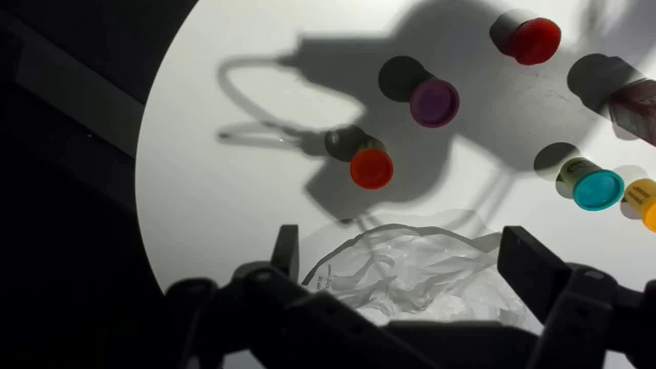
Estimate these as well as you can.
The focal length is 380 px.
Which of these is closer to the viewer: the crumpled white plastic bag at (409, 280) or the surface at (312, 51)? surface at (312, 51)
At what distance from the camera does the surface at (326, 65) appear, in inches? 17.5
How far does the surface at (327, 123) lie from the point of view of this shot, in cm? 47.6
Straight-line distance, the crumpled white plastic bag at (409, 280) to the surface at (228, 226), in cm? 28.4
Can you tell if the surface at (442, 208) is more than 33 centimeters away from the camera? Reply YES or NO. YES
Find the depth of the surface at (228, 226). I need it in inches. 22.4
